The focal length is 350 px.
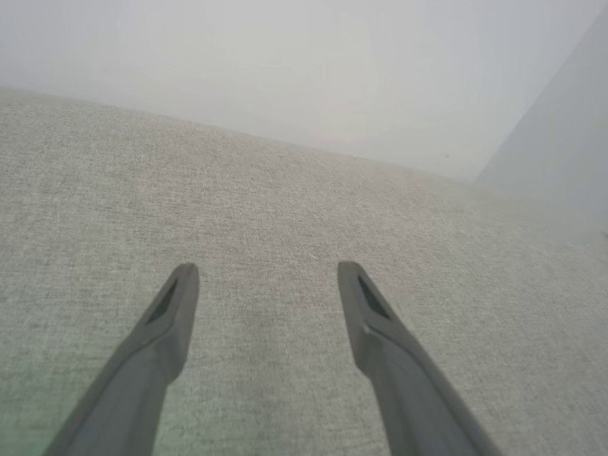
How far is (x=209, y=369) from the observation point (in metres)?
0.12

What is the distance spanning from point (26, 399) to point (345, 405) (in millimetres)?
104

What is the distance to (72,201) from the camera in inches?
6.17

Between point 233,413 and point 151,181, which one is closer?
point 233,413

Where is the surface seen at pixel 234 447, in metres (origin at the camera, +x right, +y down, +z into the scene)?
(-0.022, 0.069, 0.110)

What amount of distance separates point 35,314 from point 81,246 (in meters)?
0.03

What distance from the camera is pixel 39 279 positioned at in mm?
125

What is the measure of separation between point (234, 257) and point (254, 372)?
5.3 centimetres

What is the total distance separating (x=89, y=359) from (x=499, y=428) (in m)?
0.15

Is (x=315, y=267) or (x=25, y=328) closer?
(x=25, y=328)

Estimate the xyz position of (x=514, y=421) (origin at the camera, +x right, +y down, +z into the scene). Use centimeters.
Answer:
(8.5, 7.9, 14.9)

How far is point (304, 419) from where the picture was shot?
123mm

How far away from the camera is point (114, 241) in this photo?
149mm

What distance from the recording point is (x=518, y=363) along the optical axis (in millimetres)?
175

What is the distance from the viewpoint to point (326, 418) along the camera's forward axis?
125 millimetres

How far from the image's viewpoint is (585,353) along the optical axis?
7.66 inches

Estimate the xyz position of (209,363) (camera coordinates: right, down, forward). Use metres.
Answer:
(-0.034, 0.048, 0.125)

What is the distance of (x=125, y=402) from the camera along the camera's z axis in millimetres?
60

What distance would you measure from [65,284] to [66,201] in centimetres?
4.9

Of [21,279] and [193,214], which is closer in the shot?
[21,279]

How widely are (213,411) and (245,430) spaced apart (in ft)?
0.04
